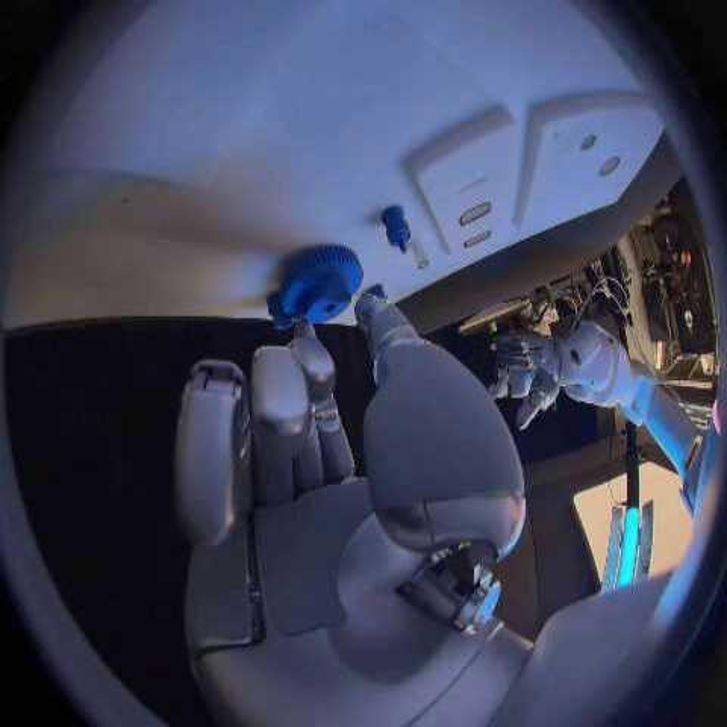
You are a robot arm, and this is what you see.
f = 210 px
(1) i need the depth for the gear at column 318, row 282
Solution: 4.9 inches.
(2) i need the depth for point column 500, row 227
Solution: 5.3 inches.
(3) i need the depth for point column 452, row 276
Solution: 8.8 inches.
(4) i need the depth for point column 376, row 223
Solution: 4.4 inches.
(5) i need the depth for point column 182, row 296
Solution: 4.0 inches.
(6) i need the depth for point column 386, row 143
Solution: 2.5 inches.
